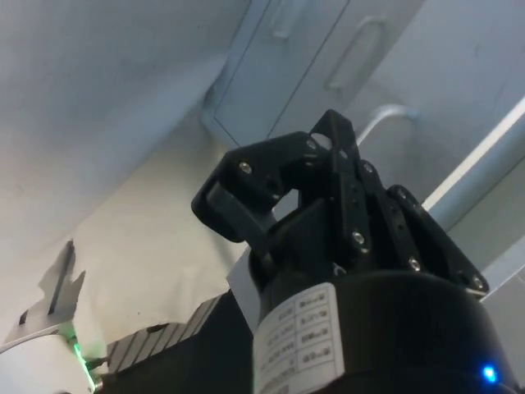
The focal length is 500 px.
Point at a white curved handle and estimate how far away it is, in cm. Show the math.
Location: (371, 25)
Opposite edges: (346, 48), (369, 62)
Apparent size = √((369 − 346)² + (62 − 48)²) = 27 px
Physical size ≈ 2.4 cm
Distance = focal length × physical size / apparent size = 500 × 2.4 / 27 = 44.4 cm
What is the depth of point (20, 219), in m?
0.52
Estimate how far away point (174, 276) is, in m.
0.86
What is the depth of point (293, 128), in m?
0.48
